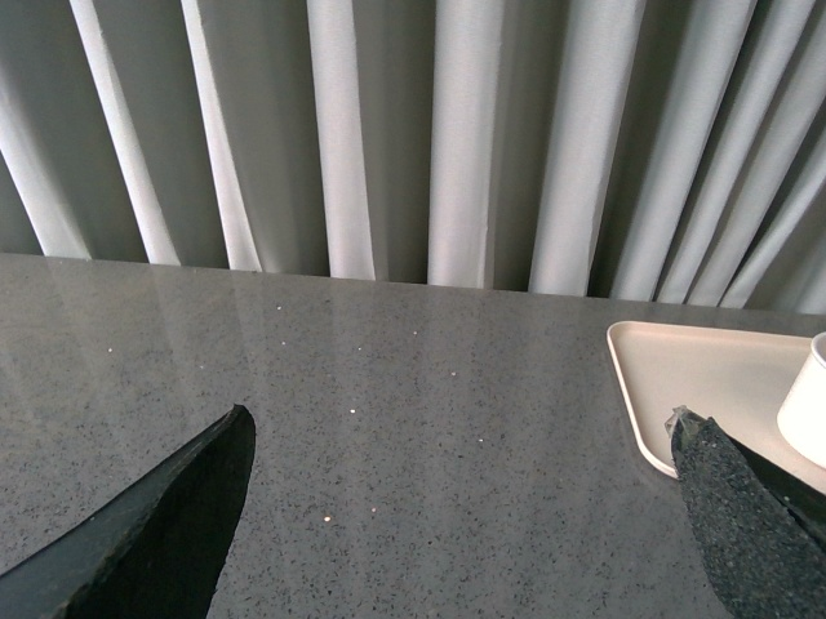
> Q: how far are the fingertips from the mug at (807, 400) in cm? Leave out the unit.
41.9
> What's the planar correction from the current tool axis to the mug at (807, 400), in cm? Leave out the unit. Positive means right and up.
29.7, -18.3
